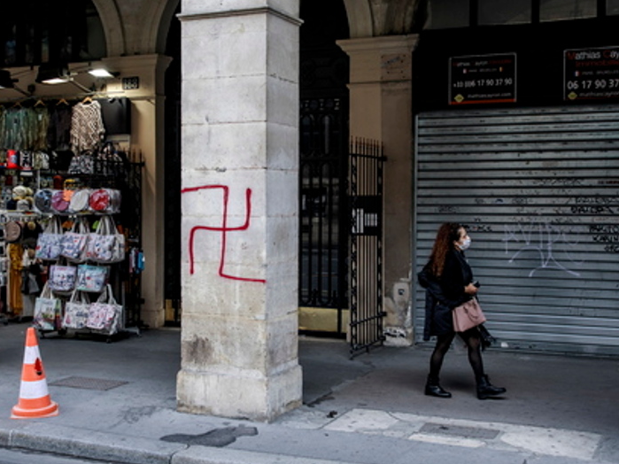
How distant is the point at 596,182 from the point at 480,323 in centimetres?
324

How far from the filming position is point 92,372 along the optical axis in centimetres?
991

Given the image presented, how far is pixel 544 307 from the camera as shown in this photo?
11.1 m

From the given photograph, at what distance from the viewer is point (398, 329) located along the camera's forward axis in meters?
11.6

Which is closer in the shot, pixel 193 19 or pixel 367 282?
pixel 193 19

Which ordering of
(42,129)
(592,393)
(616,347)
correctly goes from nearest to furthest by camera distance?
(592,393) → (616,347) → (42,129)

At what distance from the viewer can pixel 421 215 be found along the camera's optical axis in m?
11.7

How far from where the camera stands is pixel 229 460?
21.8ft

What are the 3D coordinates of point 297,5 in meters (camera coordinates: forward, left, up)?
(8.20, 0.11, 2.11)

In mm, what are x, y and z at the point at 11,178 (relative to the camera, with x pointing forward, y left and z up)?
(13985, 4740, 853)

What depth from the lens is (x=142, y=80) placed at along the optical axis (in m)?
12.9

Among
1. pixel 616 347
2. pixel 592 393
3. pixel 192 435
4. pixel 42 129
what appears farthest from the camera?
pixel 42 129

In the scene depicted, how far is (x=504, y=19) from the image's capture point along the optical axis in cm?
1129

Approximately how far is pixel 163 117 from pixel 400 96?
3.70 meters

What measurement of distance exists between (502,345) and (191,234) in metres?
5.02

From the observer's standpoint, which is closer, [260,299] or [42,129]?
[260,299]

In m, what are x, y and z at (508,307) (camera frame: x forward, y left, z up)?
(11.29, -2.51, -0.95)

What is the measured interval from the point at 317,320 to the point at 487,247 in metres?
2.52

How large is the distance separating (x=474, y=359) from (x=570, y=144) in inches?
143

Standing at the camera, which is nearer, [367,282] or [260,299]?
[260,299]

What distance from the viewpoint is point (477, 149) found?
37.1 feet

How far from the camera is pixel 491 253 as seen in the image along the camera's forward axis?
11.3 metres

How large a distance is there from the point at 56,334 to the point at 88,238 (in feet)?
4.92
